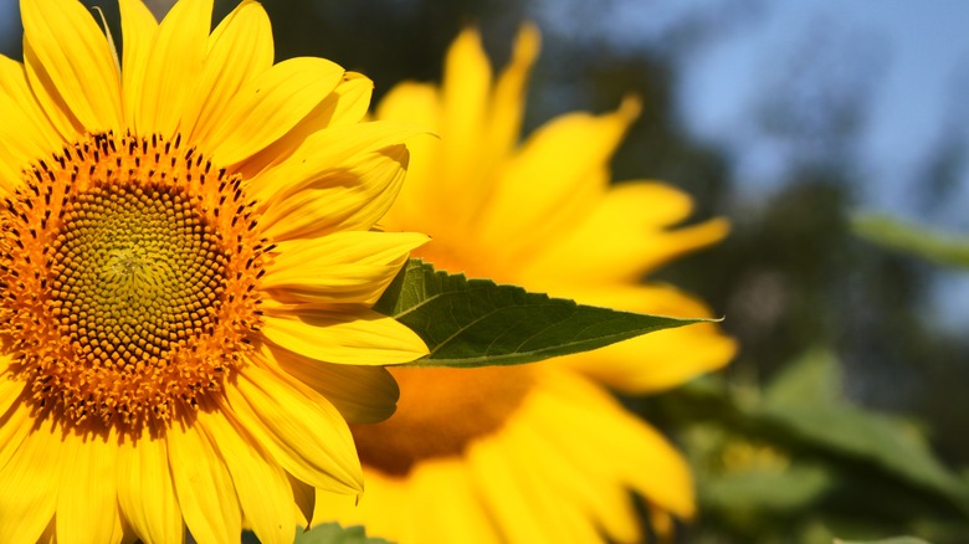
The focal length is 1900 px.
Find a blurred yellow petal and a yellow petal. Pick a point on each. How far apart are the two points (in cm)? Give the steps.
Blurred yellow petal: at (554, 179), depth ≈ 73.4 cm
Yellow petal: at (624, 237), depth ≈ 73.6 cm
Gap across the image ≈ 3.5 cm
Depth gap = 73.6 - 73.4 = 0.2 cm
Straight-line distance = √(gap across the image² + depth gap²) = √(3.5² + 0.2²) = 3.5 cm
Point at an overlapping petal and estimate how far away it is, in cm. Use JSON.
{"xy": [344, 335], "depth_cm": 49.7}
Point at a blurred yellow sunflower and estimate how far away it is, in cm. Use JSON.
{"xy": [560, 251], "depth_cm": 72.3}
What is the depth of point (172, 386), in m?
0.502
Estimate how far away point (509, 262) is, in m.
0.709
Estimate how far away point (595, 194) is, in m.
0.753
